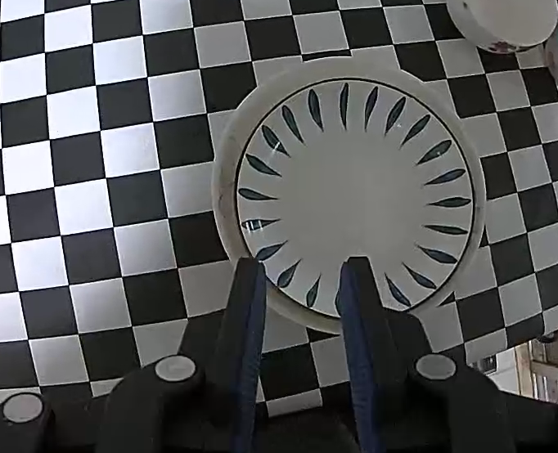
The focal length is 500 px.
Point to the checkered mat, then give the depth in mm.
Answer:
(48,75), 365 mm

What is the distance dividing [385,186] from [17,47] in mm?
326

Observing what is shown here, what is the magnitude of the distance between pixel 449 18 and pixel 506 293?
0.260 m

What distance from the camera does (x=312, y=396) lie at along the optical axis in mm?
377

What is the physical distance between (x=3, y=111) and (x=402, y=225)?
1.088 ft

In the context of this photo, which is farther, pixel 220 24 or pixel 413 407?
pixel 220 24

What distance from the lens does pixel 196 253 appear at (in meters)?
0.374

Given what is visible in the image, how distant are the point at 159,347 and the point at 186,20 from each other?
0.263 m

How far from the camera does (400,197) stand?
37.6 centimetres

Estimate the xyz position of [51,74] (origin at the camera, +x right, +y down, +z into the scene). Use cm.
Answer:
(-18.7, -11.7, 36.5)

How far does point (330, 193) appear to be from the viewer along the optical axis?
1.220 ft

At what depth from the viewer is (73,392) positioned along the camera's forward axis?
1.152ft

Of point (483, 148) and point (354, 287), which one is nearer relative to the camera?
point (354, 287)

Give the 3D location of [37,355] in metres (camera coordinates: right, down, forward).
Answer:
(-0.186, 0.106, 0.349)

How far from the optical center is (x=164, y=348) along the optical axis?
1.196 ft

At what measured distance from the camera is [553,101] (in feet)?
1.416

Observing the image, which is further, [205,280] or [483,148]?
[483,148]

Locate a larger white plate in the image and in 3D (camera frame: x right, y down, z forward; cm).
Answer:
(226, 158), at (-3.6, -4.6, 34.0)

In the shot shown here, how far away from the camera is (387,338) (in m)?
0.090
